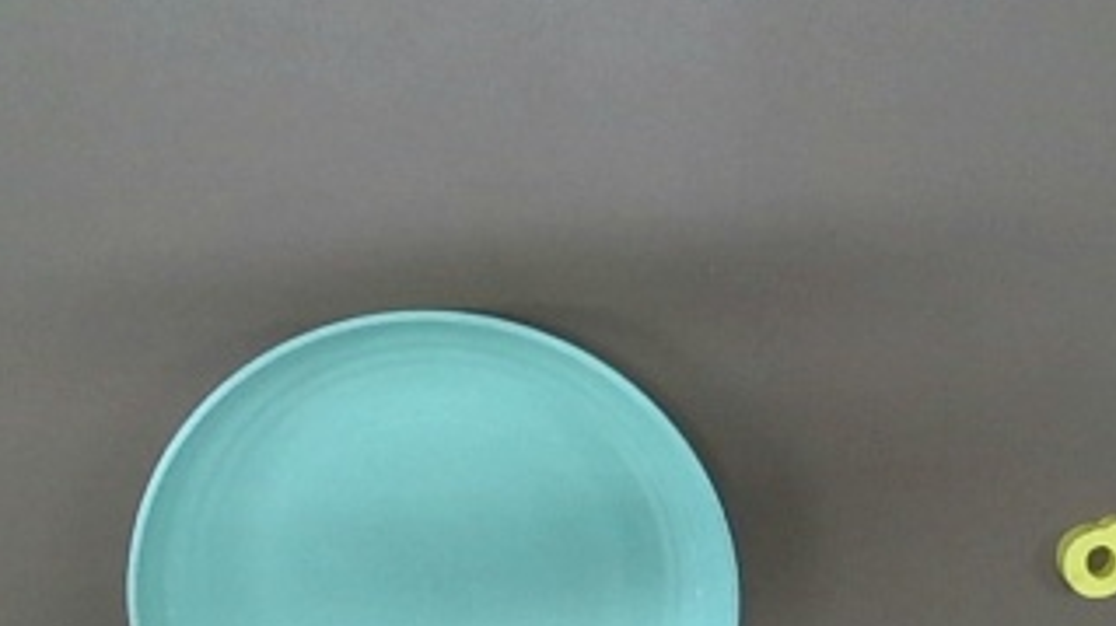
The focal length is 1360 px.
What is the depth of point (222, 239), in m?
0.43
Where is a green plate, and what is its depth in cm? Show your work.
Location: (435, 585)
Endpoints: (127, 596), (736, 596)
Size in pixels = 736 − 127 = 609 px
Real size ≈ 19.6 cm
Distance from the camera = focal length × real size / size in pixels = 1360 × 19.6 / 609 = 43.8 cm
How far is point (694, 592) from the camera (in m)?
0.45
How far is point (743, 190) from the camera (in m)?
0.43
